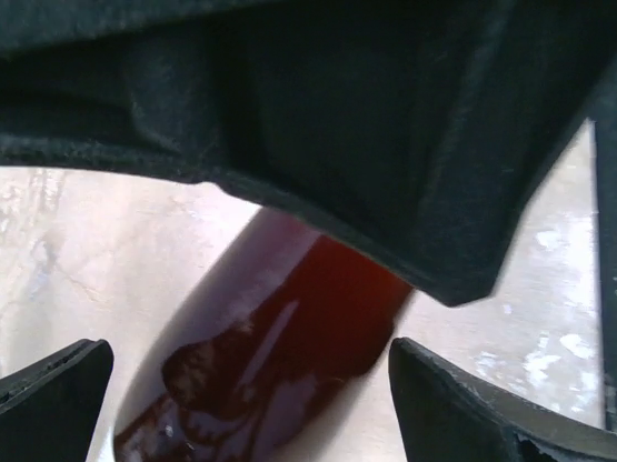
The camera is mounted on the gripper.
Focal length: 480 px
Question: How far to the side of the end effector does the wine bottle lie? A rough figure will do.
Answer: Best guess: 9 mm right.

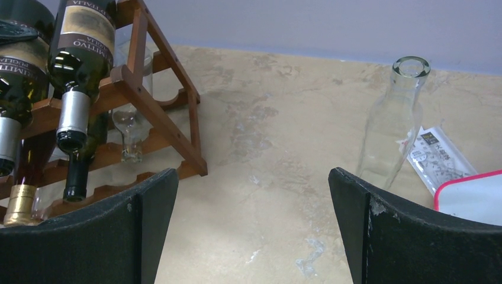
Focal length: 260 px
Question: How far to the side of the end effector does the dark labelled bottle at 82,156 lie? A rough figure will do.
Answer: Best guess: 278 mm left.

